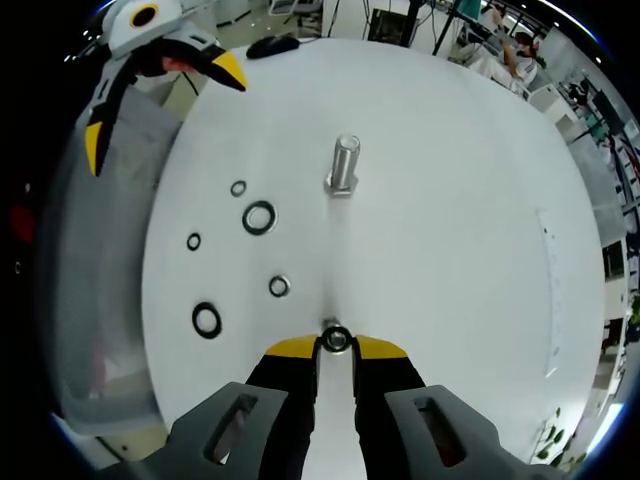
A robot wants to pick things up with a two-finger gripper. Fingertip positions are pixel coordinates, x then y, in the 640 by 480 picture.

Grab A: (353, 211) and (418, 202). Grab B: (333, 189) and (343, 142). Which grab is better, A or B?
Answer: B

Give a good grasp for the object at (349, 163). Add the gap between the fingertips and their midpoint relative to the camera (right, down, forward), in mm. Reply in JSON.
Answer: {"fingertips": [[316, 153], [373, 179]], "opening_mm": 56, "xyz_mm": [15, -68, 174]}

